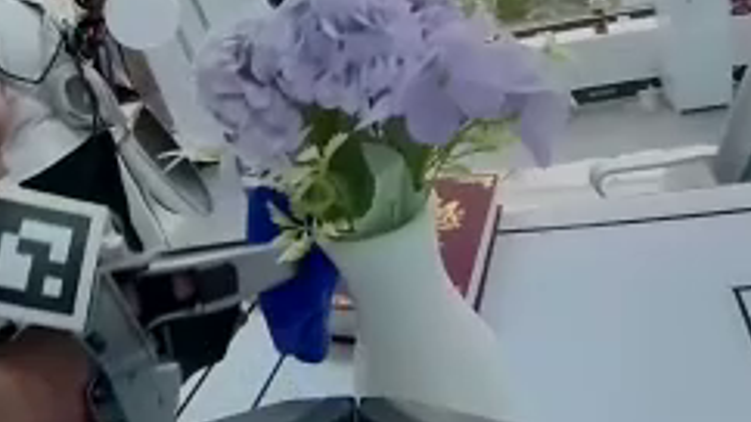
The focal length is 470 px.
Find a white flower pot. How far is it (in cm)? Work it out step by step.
Position in the image: (423, 342)
Endpoints: (355, 355), (470, 307)
Span in the image = sqrt((470 - 355)**2 + (355 - 307)**2) = 125 px
Actual span ~ 6.3 cm
Distance from the camera = focal length * actual span / span in the image = 470 * 6.3 / 125 = 23.7 cm
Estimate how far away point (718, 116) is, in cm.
207.8
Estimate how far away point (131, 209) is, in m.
1.556
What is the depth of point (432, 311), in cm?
21.8
